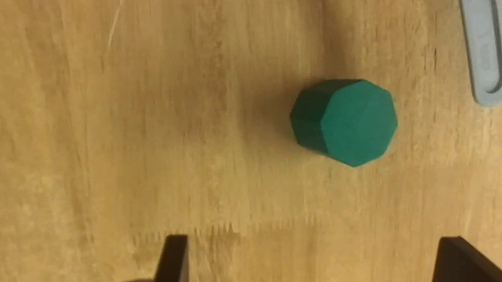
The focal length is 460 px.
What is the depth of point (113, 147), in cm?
22.8
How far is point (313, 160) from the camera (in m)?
0.251
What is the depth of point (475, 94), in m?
0.202
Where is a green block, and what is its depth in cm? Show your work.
Position in the image: (344, 114)
Endpoints: (297, 97), (391, 137)
Span in pixels = √((391 − 297)² + (137 − 97)²) = 102 px
True span ≈ 5.0 cm
Distance = focal length × true span ÷ span in pixels = 460 × 5.0 ÷ 102 = 22.5 cm
